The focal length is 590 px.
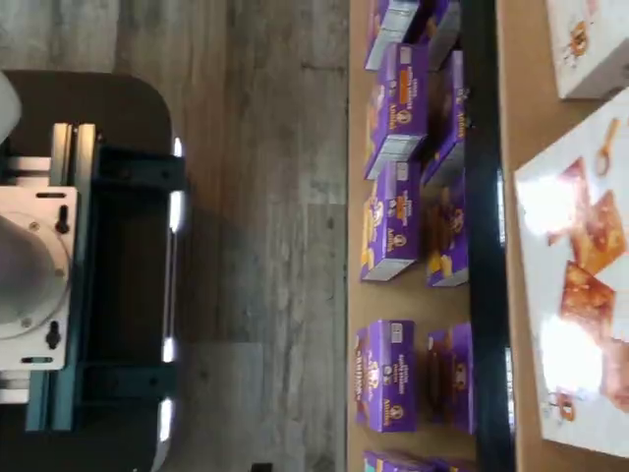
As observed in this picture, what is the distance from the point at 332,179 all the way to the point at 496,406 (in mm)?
793

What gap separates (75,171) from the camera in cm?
65.5

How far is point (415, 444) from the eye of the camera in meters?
0.93

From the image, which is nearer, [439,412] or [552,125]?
[552,125]

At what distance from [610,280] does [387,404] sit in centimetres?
53.9

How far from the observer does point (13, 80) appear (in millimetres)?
729

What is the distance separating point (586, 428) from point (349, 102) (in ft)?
2.88

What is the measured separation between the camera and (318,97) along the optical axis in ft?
3.71

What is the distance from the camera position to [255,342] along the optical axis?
1.02 meters

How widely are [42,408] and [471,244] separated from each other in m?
0.46

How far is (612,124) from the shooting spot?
0.24 m

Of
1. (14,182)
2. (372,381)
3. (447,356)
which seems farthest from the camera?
(447,356)

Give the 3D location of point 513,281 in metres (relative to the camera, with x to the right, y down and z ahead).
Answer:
(0.103, 0.019, 0.321)

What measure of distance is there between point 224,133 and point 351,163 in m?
0.25

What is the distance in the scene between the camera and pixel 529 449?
30.1 centimetres

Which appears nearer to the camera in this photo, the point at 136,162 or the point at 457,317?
the point at 136,162

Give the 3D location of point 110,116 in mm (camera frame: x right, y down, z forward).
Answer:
(-261, -160, 733)

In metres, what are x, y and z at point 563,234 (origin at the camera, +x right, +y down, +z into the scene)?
(0.111, -0.006, 0.275)

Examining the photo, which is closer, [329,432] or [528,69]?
[528,69]

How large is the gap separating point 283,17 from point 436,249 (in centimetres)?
56.4

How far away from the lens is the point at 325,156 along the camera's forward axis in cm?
110.4

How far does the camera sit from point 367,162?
998 mm

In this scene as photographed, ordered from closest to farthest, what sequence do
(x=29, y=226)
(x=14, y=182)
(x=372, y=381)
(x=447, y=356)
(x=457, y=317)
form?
(x=29, y=226)
(x=14, y=182)
(x=372, y=381)
(x=447, y=356)
(x=457, y=317)
